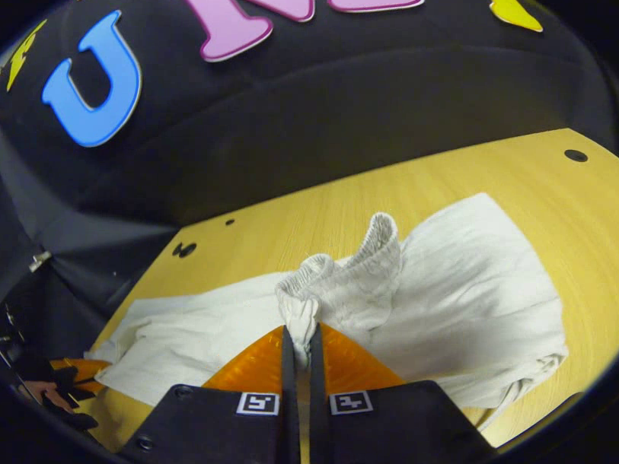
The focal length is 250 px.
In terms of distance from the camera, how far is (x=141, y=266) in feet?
2.112

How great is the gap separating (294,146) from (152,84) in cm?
31.9

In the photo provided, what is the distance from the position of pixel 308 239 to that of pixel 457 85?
0.441 metres

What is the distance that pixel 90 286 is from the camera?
574 mm

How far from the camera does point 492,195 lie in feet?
0.867

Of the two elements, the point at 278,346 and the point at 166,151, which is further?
the point at 166,151

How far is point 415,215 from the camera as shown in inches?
12.11

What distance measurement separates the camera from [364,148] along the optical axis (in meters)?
0.453

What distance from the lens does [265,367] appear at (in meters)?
0.092

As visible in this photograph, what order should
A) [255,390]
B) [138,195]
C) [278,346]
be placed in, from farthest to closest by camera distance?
1. [138,195]
2. [278,346]
3. [255,390]

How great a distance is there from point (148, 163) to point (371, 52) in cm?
51.2

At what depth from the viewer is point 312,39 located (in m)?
0.277

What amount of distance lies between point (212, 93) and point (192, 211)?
0.339 meters

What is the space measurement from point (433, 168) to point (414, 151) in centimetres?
7.6

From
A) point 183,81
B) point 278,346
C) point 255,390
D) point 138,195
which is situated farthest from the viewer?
point 138,195

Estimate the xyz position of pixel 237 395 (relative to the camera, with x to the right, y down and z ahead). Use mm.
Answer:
(-23, 65, 64)

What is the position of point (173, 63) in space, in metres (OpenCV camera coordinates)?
(-0.232, -0.332, 0.274)

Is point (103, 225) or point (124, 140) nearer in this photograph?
point (124, 140)

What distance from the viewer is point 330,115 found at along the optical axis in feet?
1.308

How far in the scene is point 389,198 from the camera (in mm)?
368

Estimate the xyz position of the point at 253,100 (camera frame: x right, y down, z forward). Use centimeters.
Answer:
(-9.6, -26.4, 36.3)

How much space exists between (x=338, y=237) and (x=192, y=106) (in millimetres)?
370

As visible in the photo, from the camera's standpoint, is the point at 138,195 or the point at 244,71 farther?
the point at 138,195
